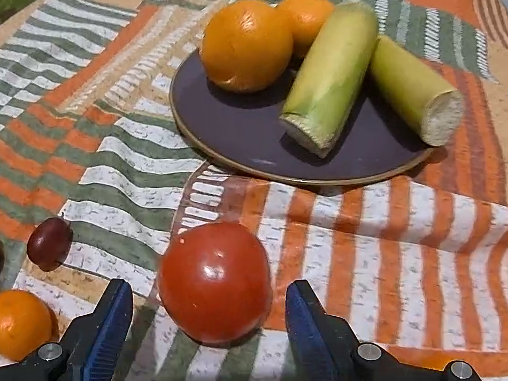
Give your best guess for how wide the red fruit near (215, 269) is.
Answer: about 4.3 cm
Would you say the red fruit near (215, 269) or the dark round plate near (236, 129) is farther from the camera?
Answer: the dark round plate
